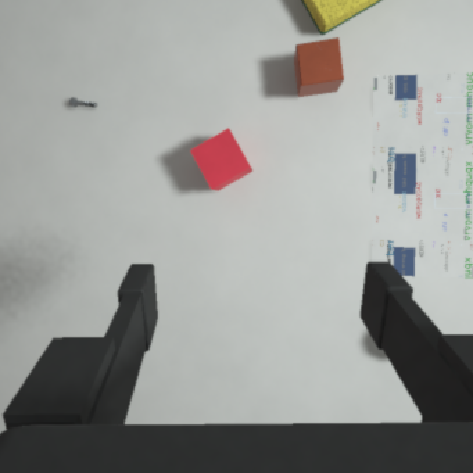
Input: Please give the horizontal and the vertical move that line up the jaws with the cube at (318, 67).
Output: Right: 77 millimetres, up: 88 millimetres.
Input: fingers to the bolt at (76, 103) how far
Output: 367 millimetres.
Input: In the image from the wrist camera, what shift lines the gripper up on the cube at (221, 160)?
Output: Left: 17 millimetres, up: 2 millimetres.
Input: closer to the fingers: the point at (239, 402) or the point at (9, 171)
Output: The point at (239, 402).
